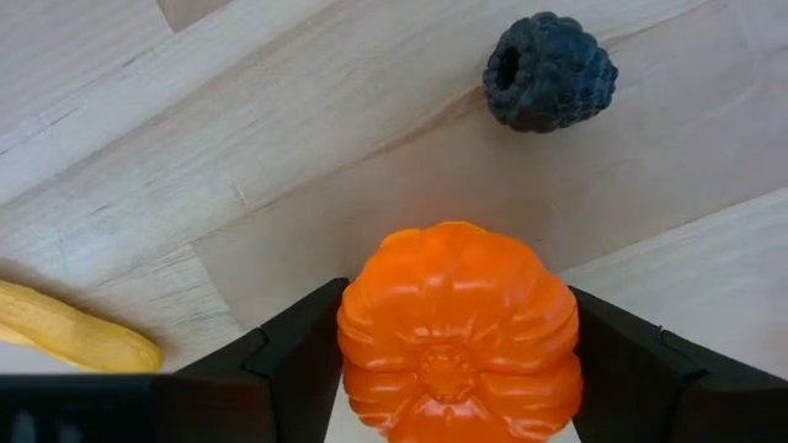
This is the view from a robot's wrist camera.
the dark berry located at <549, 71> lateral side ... Right.
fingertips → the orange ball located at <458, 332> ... 4 centimeters.
